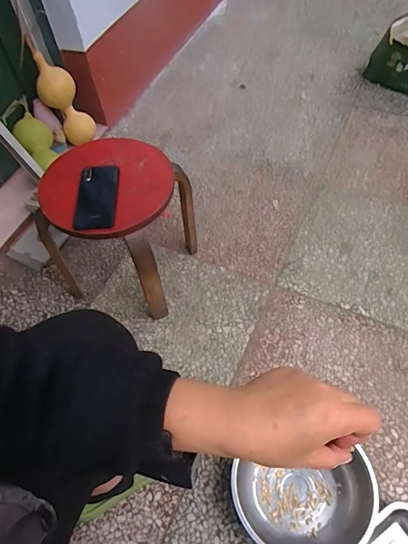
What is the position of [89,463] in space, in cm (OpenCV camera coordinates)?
(-9.4, 15.7, 30.1)

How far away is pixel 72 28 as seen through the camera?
3.858ft

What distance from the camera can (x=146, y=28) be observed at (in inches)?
53.96

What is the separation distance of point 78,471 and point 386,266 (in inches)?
36.75

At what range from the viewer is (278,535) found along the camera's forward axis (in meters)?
0.661

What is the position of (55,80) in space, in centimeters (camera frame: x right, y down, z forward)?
(-42.5, -53.9, 116.6)

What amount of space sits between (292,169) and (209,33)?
0.948 meters

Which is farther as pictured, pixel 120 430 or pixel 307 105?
pixel 307 105

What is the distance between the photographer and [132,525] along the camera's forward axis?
685mm

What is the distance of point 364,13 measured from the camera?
1.918 metres

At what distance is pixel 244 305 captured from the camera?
95.8 centimetres

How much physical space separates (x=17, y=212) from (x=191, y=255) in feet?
1.764

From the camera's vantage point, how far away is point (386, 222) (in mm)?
1107

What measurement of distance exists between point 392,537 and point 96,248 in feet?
3.071

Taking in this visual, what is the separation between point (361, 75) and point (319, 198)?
0.715m

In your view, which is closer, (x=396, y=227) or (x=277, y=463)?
(x=277, y=463)

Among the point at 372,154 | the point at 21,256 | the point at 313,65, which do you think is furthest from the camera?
the point at 313,65

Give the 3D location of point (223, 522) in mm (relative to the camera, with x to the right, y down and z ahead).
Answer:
(36, 471, 684)

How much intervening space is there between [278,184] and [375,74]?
2.137 feet

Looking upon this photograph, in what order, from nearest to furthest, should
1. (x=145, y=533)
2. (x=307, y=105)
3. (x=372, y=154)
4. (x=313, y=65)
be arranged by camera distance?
(x=145, y=533) → (x=372, y=154) → (x=307, y=105) → (x=313, y=65)

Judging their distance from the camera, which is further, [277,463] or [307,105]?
[307,105]

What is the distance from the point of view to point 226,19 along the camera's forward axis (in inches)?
75.38

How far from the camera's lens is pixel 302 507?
69.3 centimetres
